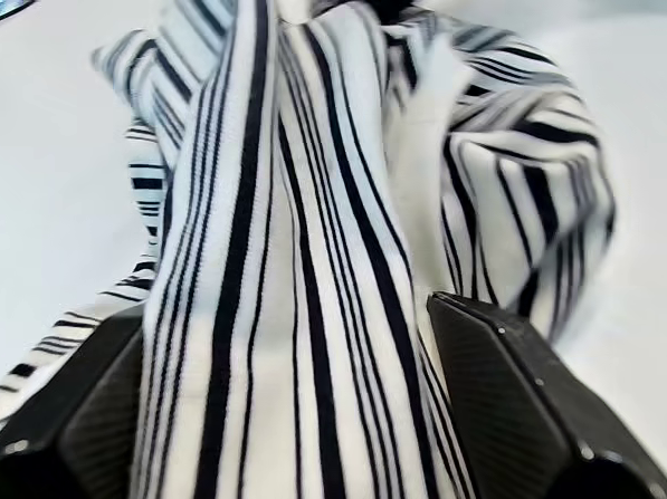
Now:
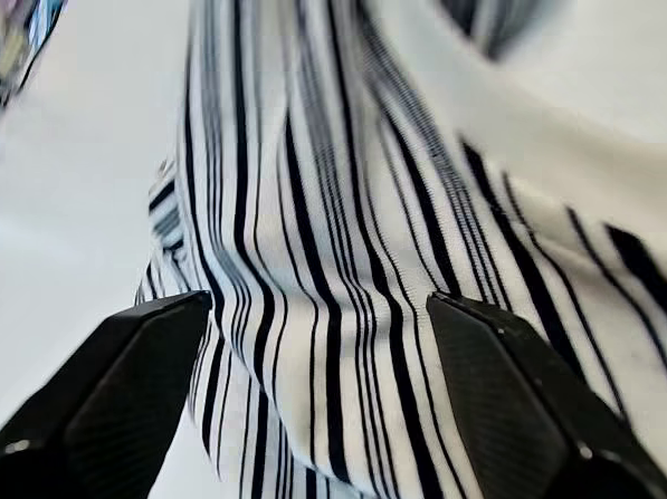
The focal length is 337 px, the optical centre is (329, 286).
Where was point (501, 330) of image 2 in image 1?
on the gripper
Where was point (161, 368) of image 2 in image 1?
on the gripper
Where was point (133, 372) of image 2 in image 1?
on the gripper
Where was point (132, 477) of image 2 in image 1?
on the gripper
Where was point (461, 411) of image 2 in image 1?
on the gripper
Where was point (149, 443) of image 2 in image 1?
on the gripper
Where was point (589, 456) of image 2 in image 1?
on the gripper
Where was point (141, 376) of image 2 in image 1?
on the gripper
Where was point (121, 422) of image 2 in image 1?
on the gripper
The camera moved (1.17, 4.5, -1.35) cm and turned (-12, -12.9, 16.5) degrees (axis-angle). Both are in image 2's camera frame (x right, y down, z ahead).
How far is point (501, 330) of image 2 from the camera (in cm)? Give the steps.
Match in image 1: it moves with the camera, so can't triangulate
Estimated depth ≈ 6.8 cm
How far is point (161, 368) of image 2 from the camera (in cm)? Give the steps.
Match in image 1: it moves with the camera, so can't triangulate
Estimated depth ≈ 7.3 cm
